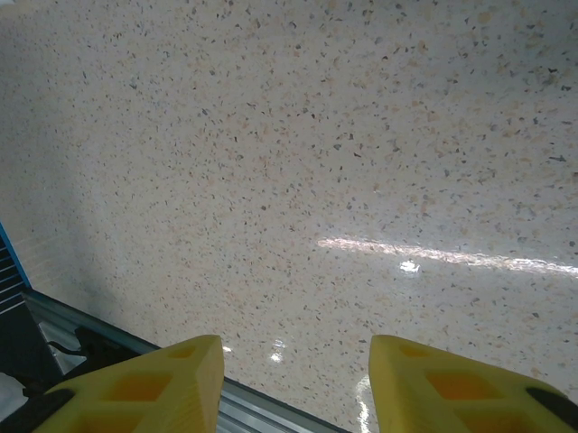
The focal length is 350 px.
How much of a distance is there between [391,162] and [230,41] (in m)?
0.114

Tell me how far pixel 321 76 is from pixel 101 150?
0.764 feet

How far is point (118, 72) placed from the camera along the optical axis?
263mm

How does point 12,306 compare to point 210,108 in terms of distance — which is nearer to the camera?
point 210,108

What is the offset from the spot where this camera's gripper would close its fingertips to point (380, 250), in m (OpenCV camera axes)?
(0.050, -0.018, 0.106)

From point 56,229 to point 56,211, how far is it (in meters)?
0.036

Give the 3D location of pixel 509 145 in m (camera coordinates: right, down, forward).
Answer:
(0.092, -0.031, 0.146)

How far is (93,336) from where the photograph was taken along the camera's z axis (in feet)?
1.674

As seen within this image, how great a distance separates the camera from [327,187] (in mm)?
203

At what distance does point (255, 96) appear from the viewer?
0.205 meters

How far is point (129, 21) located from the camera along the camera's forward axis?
23.6 centimetres

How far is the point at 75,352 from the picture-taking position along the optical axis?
1.774 feet

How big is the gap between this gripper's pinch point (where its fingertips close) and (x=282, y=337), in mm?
195

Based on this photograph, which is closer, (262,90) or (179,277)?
(262,90)

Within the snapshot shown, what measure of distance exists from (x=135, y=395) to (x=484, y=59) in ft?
0.534

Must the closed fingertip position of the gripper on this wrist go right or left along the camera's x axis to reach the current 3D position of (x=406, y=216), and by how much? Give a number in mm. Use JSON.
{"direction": "right", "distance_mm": 59}

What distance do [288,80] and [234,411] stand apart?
335 mm

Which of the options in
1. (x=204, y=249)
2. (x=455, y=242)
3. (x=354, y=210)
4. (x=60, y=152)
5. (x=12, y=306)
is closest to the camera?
(x=455, y=242)

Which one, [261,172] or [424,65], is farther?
[261,172]

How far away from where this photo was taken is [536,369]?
6.97 inches

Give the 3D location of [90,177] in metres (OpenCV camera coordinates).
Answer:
(-0.198, -0.043, 0.348)

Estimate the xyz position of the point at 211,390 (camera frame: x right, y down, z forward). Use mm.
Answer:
(-18, 40, 82)

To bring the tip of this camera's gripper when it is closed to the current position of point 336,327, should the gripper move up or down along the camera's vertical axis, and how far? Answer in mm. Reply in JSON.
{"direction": "down", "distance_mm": 39}

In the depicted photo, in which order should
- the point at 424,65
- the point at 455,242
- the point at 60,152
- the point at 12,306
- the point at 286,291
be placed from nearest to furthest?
the point at 424,65 → the point at 455,242 → the point at 286,291 → the point at 60,152 → the point at 12,306

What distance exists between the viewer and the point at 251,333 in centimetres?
30.1

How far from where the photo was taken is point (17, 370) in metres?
0.666

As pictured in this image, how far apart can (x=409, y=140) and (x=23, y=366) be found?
32.62 inches
